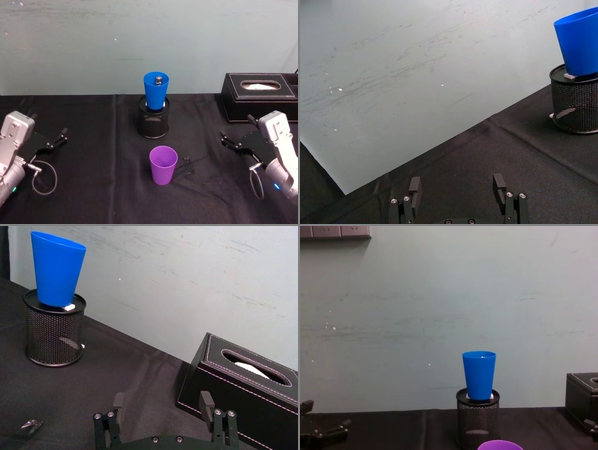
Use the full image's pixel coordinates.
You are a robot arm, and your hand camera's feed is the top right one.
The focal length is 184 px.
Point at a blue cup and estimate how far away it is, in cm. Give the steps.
Position in the image: (579, 44)
Edge pixels: (575, 13), (588, 76)
Span in the image = sqrt((588 - 575)**2 + (76 - 13)**2) = 64 px
Real span ~ 9.5 cm
Distance from the camera = focal length * real span / span in the image = 184 * 9.5 / 64 = 27.3 cm
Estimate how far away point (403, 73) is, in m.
0.649
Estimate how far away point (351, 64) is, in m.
0.588
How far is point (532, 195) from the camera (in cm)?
24.7
